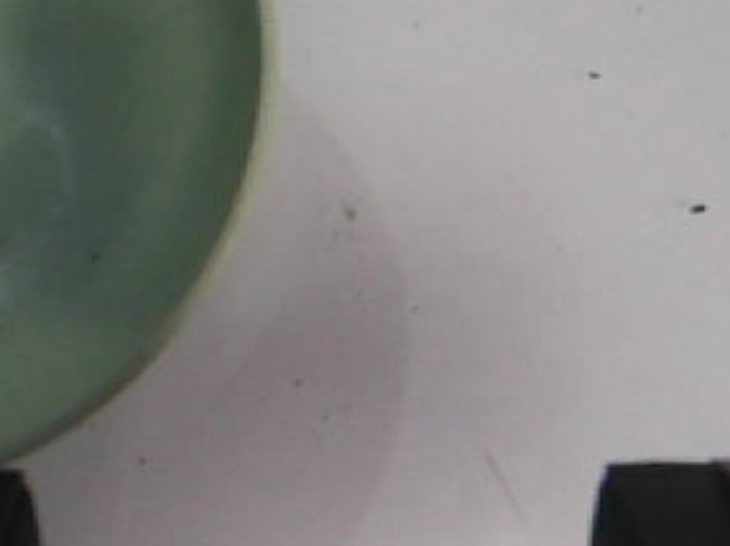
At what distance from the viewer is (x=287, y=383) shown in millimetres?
254

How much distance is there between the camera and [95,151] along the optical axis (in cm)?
25.7

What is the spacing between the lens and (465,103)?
0.264m

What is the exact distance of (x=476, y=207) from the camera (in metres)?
0.261

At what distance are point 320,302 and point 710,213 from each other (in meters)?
0.082

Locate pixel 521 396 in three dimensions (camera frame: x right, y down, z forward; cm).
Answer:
(3.1, 2.5, 25.6)

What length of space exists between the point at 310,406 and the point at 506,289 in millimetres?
47

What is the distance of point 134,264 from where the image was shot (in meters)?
0.247

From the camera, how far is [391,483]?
9.93 inches

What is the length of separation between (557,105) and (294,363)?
0.077m

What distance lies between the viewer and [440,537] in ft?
0.824

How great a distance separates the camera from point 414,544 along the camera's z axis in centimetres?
25.1

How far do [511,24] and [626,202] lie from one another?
45 millimetres

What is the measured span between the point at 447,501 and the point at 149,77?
0.341 ft

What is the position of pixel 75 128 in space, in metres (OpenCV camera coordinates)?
(-0.060, -0.030, 0.258)

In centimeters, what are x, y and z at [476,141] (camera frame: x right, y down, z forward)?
(2.3, -2.7, 26.3)

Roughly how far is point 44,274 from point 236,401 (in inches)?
1.85

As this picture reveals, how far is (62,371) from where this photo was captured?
9.24 inches
